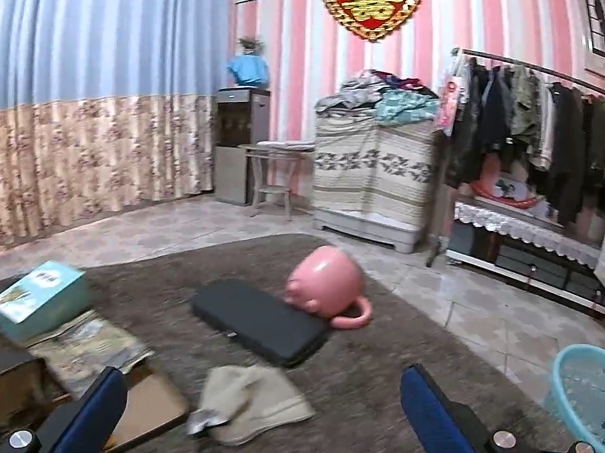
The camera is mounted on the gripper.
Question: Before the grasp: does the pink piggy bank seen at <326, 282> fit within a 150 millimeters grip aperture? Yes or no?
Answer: yes

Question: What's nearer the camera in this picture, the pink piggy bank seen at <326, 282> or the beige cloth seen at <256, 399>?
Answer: beige cloth

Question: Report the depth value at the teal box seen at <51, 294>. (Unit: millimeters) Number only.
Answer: 318

